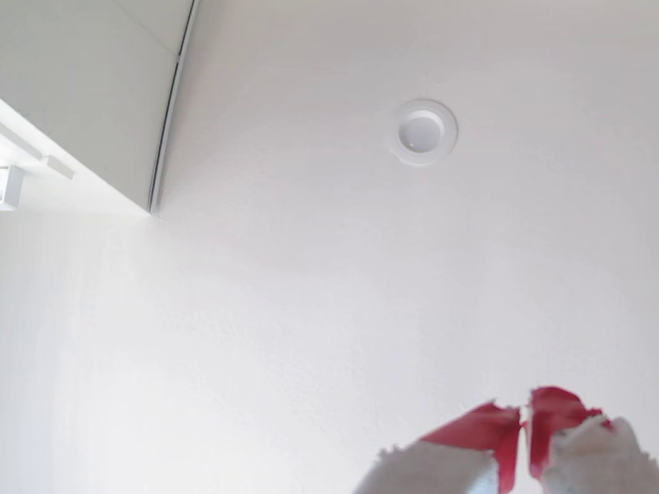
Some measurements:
Quick one: depth of the spot at (186,92)?
41.1 in

how far between the spot at (191,187) and the spot at (630,60)
23.6 in

What distance separates the spot at (191,187) from the camera?
40.0 in

How far off is the spot at (641,61) from the spot at (448,111)?
10.2 in

I want to know how far the spot at (641,61) is from the camera.
35.9 in

How far away does the spot at (630,60) sit from the point where this was shot?
36.1 in

Guess how far the spot at (448,111) is from the lens.
37.6 in

Between the spot at (504,333) and the spot at (487,353), what's the distance?
1.2 in

